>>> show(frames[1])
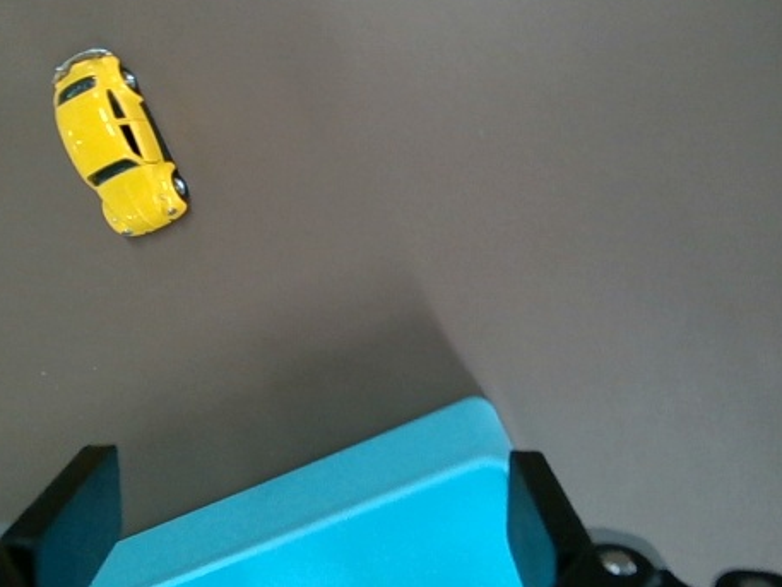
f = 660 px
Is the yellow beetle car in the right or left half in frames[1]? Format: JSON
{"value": "left"}
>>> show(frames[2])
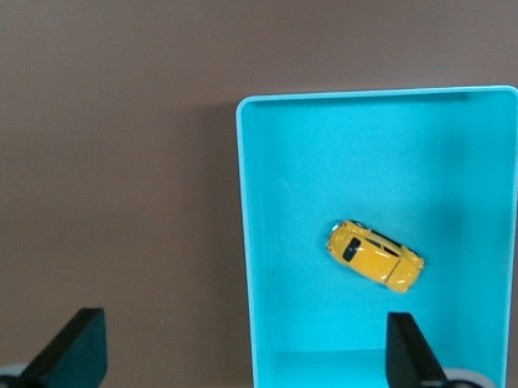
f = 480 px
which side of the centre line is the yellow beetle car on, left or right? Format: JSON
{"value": "right"}
